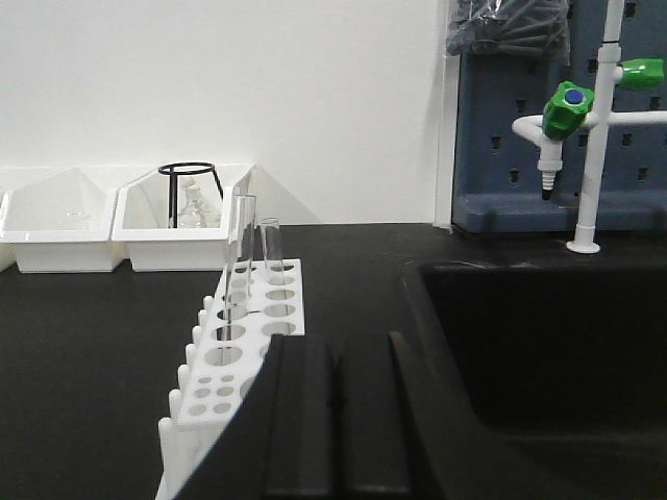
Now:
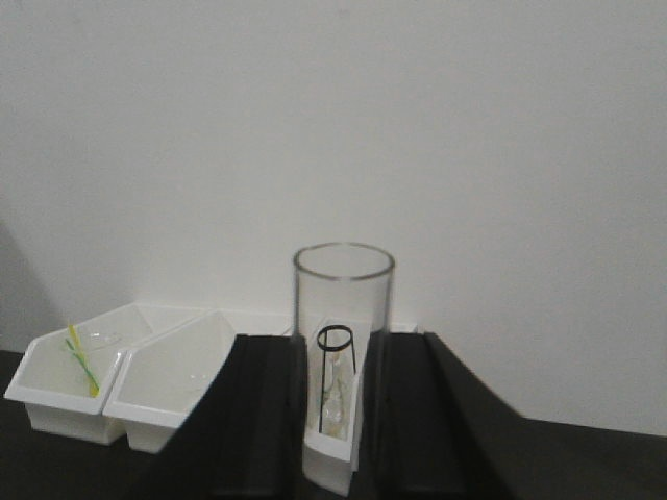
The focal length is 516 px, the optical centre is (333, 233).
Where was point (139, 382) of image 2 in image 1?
[18, 218]
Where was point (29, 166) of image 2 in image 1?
out of view
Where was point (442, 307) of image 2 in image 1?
[273, 148]
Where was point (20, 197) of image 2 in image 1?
out of view
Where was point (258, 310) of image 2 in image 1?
[115, 164]
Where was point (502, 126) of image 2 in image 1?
out of view
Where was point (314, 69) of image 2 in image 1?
out of view
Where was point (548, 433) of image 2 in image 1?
[350, 228]
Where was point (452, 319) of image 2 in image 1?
[282, 156]
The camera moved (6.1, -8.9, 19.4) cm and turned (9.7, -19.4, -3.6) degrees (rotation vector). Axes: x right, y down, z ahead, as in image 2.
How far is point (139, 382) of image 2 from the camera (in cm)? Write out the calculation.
Same point in image 1: (18, 218)
Lens distortion: small
Without the rotation = (18, 218) rotated by (-9.7, 19.4, 3.6) degrees = (221, 291)
Disparity in y = 291 − 382 = -91 px
Pixels from centre = 291 − 233 = 58 px
Depth = (focal length × move down − pixels from centre × move ahead) / disparity = (516 × (-8.9) − 58 × 19.4) / (-91) = (-4592.4 − 1125.2) / (-91) = -5717.6 / (-91) = 62.8 cm
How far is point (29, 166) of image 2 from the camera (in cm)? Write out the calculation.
Same point in image 1: out of view, so can't triangulate
Depth ≈ 90.4 cm
